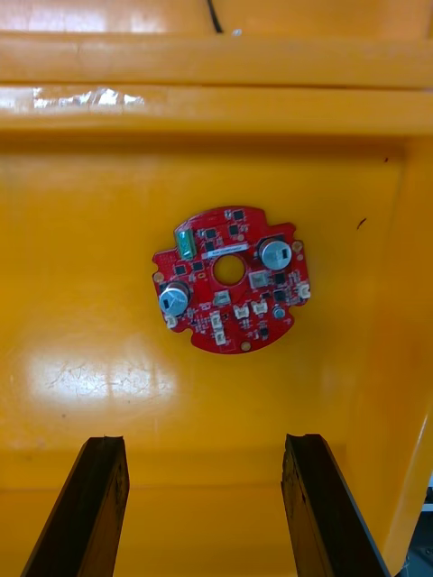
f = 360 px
To fit around the circuit board near (275, 273), the fingers should spread 89 millimetres.
